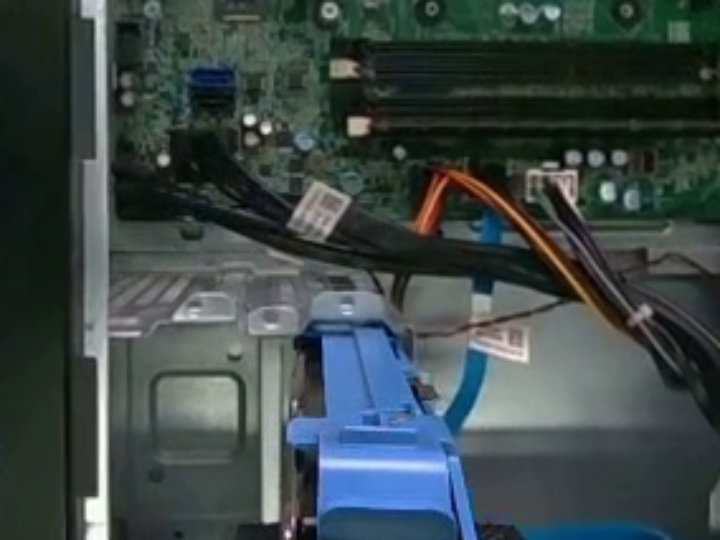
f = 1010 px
farther target (point (650, 384), point (90, 82)):
Point (650, 384).
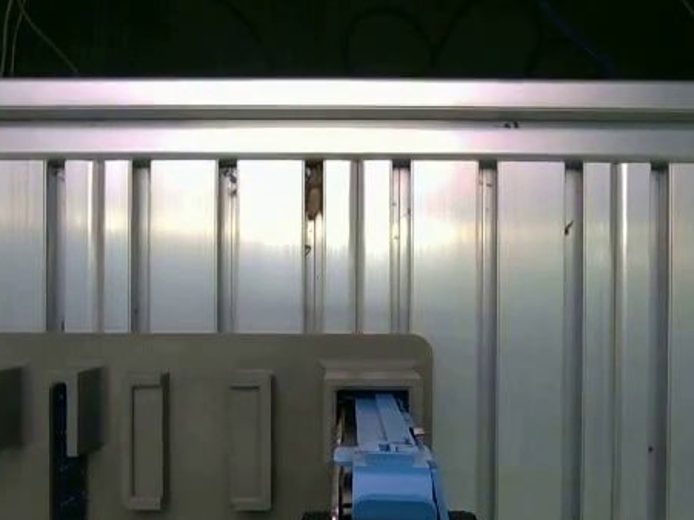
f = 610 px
farther target (point (576, 0), point (676, 137)):
Point (576, 0).
